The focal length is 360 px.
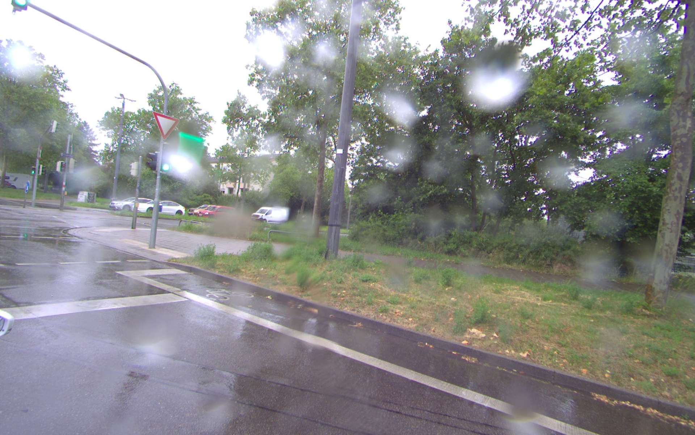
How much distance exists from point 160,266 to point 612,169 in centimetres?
1563

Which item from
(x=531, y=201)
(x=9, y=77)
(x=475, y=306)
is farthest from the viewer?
(x=9, y=77)

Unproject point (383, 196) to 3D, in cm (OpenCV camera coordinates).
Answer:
(298, -260, 3122)

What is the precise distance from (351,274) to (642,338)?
5.38 meters

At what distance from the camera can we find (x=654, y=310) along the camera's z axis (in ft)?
21.2

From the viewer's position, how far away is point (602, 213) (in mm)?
13175

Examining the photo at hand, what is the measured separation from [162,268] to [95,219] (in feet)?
46.3

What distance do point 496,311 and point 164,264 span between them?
7750mm

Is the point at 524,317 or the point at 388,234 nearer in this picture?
the point at 524,317

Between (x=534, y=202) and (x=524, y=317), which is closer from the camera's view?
(x=524, y=317)

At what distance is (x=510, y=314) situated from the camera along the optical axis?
19.7 feet

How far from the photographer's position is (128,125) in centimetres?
3946

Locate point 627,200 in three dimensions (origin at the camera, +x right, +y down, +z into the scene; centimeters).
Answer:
(963, -89, 1234)

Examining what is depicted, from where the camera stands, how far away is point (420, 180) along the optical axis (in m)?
18.1

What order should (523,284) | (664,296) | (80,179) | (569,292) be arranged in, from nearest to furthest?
(664,296) < (569,292) < (523,284) < (80,179)

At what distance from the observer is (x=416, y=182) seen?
20708 millimetres

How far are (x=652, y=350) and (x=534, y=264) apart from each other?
8640 mm

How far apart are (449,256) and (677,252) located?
30.4 feet

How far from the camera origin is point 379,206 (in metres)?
30.6

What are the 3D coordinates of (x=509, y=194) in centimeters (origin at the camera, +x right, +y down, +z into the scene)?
(800, -157, 1784)

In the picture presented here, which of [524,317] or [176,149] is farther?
[176,149]

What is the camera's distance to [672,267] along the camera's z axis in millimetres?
6379

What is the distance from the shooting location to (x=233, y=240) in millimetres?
15367
